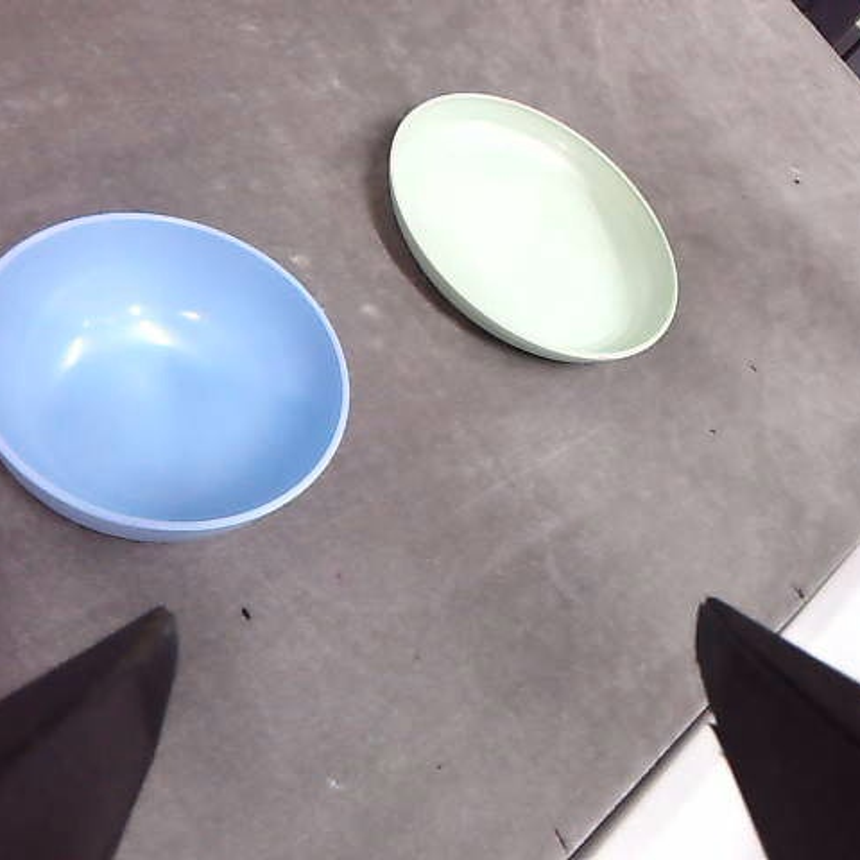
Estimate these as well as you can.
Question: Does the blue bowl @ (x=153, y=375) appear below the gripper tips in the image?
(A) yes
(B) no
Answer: B

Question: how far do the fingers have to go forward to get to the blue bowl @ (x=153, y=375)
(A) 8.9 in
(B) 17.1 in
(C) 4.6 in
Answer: A

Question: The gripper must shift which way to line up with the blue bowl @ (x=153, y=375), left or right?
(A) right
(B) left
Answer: B

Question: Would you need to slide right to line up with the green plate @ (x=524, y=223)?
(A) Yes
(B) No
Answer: A

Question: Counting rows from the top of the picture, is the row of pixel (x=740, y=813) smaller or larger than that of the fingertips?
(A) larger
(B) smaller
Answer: A

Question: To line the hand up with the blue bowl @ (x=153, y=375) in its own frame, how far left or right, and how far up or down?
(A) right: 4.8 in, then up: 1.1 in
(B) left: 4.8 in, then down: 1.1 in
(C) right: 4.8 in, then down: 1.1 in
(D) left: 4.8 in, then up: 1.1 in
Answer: B

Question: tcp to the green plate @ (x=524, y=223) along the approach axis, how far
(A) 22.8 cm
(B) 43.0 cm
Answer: B

